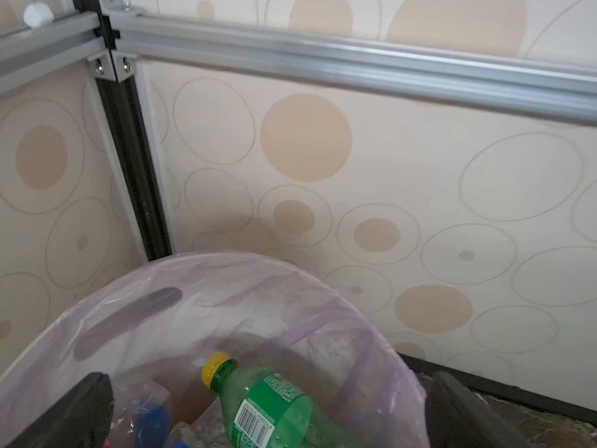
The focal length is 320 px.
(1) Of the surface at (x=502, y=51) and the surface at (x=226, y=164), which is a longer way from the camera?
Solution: surface at (x=226, y=164)
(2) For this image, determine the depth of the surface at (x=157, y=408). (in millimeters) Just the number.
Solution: 278
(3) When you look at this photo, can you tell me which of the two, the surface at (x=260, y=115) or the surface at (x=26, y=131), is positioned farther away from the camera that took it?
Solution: surface at (x=260, y=115)
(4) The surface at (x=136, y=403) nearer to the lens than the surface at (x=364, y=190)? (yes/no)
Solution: yes
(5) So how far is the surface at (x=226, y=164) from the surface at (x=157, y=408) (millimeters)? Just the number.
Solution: 261
